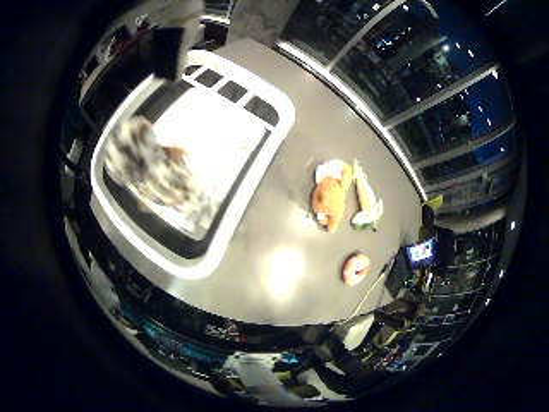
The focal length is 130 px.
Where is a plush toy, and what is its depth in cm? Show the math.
Location: (335, 174)
Edges: (322, 223), (337, 160)
Apparent size = √((337 − 322)² + (223 − 160)²) = 65 px
True size ≈ 18.7 cm
Distance = focal length × true size ÷ apparent size = 130 × 18.7 ÷ 65 = 37.4 cm
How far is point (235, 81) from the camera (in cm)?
23.4
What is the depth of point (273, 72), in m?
0.434
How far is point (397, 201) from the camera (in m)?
0.621
